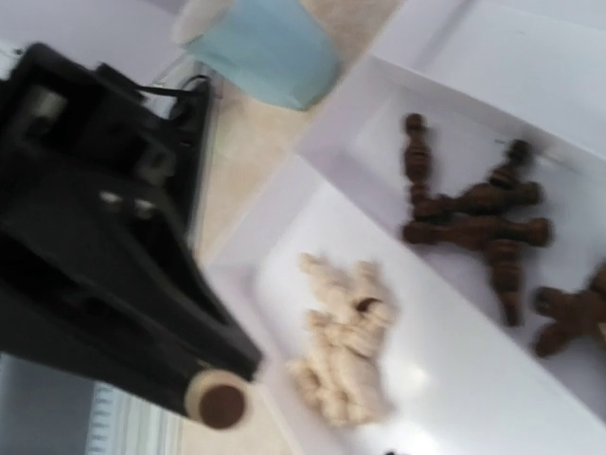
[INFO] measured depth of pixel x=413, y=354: 0.231 m
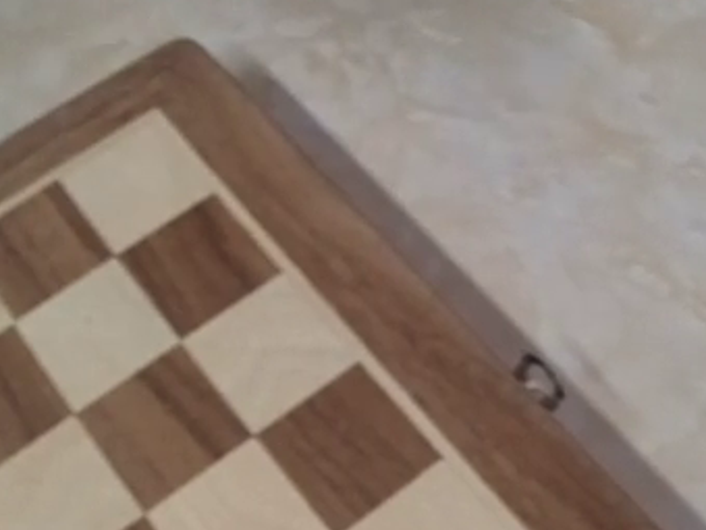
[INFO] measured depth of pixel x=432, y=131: 0.307 m
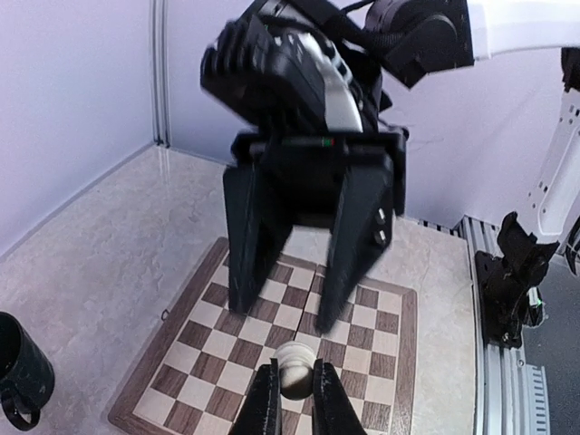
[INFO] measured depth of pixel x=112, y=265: 0.408 m
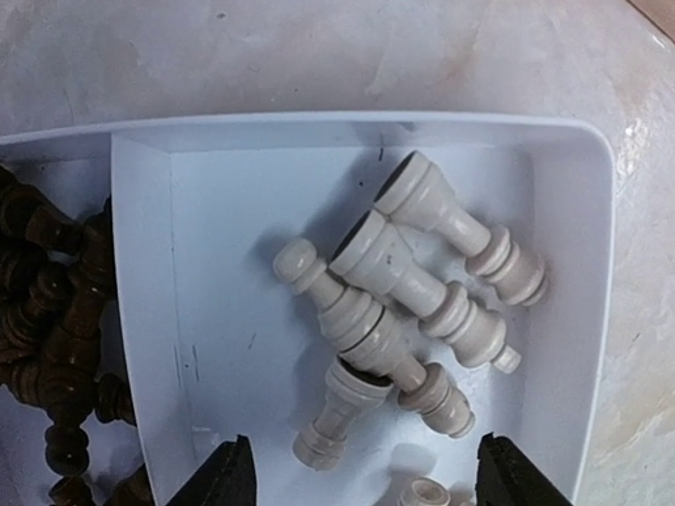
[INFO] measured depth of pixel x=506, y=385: 0.126 m
